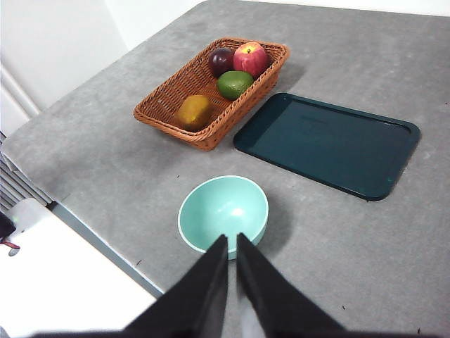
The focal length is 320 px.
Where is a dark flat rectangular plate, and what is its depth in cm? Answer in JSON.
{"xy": [327, 144], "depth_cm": 51.4}
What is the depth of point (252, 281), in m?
0.09
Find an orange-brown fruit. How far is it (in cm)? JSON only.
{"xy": [193, 110], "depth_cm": 57.6}
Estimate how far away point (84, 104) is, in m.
0.78
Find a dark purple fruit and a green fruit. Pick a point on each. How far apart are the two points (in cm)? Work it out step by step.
Dark purple fruit: at (221, 61), depth ≈ 64.7 cm
Green fruit: at (233, 84), depth ≈ 59.9 cm
Offset across the image ≈ 6.3 cm
Depth offset = 64.7 - 59.9 = 4.8 cm
Total distance = √(offset across the image² + depth offset²) = √(6.3² + 4.8²) = 7.9 cm
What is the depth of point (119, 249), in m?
0.47
